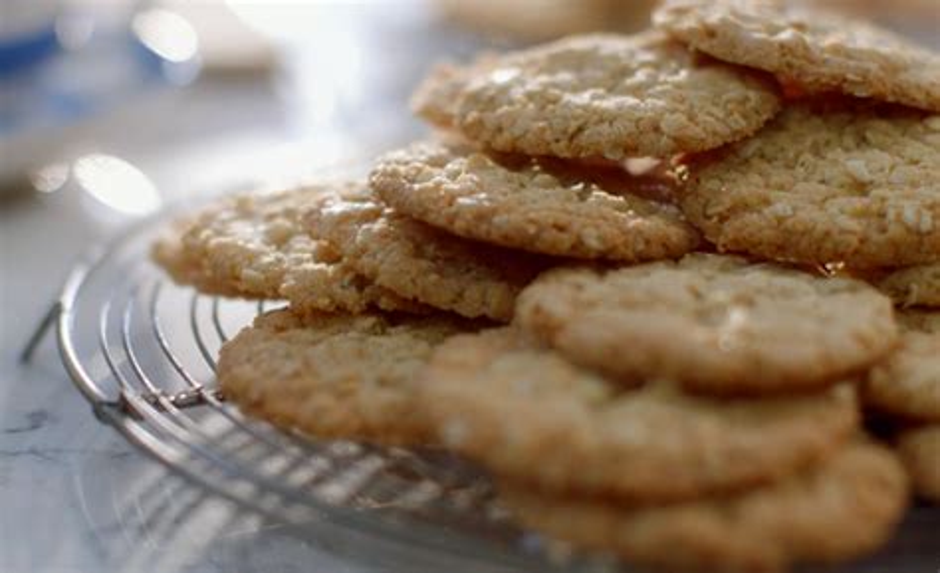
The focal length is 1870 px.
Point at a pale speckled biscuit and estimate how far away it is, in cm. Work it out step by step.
Pixel: (615, 423)
Opposite edges: (417, 399), (837, 447)
Size in pixels = √((837 - 417)² + (447 - 399)²) = 423 px
Actual size ≈ 7.8 cm
Depth = focal length × actual size / size in pixels = 1870 × 7.8 / 423 = 34.5 cm
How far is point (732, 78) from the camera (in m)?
0.431
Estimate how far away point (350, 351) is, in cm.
39.8
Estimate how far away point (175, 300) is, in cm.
49.4
